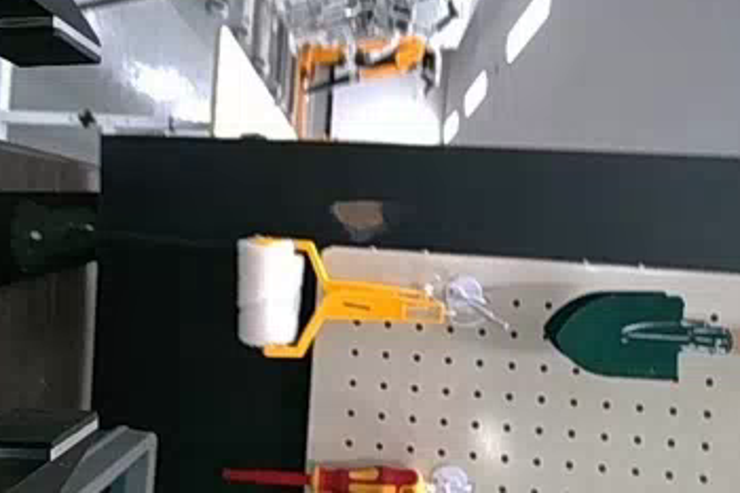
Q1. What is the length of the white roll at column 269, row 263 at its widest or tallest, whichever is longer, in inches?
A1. Approximately 2.9 in.

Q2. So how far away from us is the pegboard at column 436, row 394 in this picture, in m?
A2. Approximately 0.429 m.

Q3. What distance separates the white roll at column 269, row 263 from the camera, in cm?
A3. Approximately 34.3 cm.

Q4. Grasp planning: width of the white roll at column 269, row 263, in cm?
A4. Approximately 4.9 cm.

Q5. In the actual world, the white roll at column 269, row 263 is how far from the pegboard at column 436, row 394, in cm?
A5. Approximately 21.3 cm.

